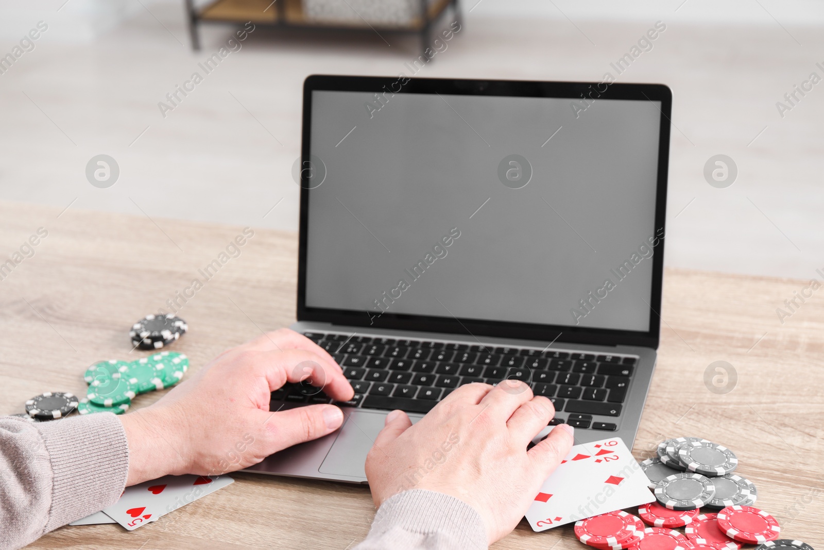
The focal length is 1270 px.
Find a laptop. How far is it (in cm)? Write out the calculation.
Location: (477, 250)
Edge pixels: (250, 467), (668, 148)
Size in the image = √((668 − 250)² + (467 − 148)²) = 526 px
Actual size ≈ 41.9 cm
Depth = focal length × actual size / size in the image = 1270 × 41.9 / 526 = 101.2 cm
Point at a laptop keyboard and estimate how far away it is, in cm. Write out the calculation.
Location: (469, 364)
Edge pixels: (274, 392), (628, 384)
Size in the image = √((628 − 274)² + (392 − 384)²) = 354 px
Actual size ≈ 26.7 cm
Depth = focal length × actual size / size in the image = 1270 × 26.7 / 354 = 95.8 cm
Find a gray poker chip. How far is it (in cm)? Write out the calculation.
Location: (707, 457)
Edge pixels: (678, 452), (737, 464)
Size in the image = √((737 − 678)² + (464 − 452)²) = 60 px
Actual size ≈ 4.0 cm
Depth = focal length × actual size / size in the image = 1270 × 4.0 / 60 = 84.7 cm
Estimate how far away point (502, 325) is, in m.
1.02
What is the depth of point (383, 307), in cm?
104.5
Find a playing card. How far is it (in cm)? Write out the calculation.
Location: (160, 498)
Edge pixels: (108, 515), (232, 478)
Size in the image = √((232 − 108)² + (515 − 478)²) = 129 px
Actual size ≈ 8.6 cm
Depth = focal length × actual size / size in the image = 1270 × 8.6 / 129 = 84.7 cm
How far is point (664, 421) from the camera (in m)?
0.91
